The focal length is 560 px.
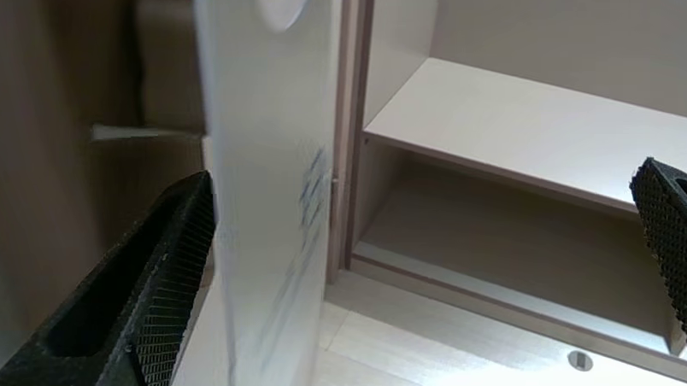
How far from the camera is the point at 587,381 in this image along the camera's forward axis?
3.710ft

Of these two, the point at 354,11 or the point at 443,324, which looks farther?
the point at 443,324

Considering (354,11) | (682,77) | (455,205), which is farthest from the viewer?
(455,205)

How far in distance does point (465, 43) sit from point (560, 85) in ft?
0.845

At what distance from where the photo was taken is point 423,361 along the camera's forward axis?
46.06 inches

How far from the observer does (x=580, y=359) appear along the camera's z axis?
1.175 meters

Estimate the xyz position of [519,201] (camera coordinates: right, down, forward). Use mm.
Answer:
(491, 26, 1528)

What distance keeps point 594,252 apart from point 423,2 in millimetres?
753

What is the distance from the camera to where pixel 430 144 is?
115.6 centimetres

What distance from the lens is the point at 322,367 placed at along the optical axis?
1152mm

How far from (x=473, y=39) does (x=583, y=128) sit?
35.4 centimetres

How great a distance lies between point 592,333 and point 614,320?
77 millimetres

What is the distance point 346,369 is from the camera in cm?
115.2

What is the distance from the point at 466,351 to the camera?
118.8 centimetres

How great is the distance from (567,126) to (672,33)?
0.303m

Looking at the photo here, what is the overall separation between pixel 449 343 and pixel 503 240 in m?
0.349

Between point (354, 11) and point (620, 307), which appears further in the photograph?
point (620, 307)

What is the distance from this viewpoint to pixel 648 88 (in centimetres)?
125.9

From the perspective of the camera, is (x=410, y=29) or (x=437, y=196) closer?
(x=410, y=29)

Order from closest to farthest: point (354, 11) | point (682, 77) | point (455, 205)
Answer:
point (354, 11) → point (682, 77) → point (455, 205)

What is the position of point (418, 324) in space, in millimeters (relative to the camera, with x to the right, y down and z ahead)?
(170, 298, 1244)

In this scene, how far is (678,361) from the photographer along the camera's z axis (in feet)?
3.623

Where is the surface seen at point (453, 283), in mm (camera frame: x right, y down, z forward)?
(262, 216, 1306)
